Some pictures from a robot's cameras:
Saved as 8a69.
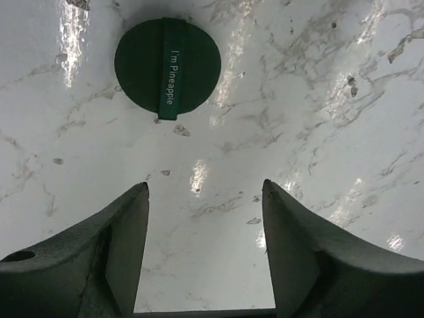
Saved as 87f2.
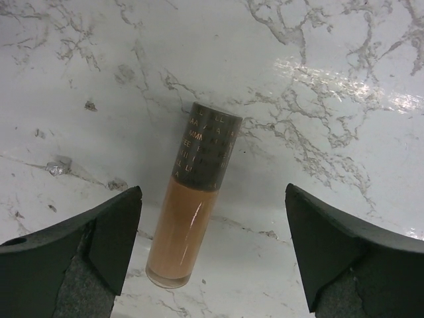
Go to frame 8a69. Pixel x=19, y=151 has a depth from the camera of 19.3 centimeters.
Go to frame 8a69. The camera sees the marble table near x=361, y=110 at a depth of 21.1 centimeters.
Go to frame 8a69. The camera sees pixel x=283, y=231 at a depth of 10.7 centimeters.
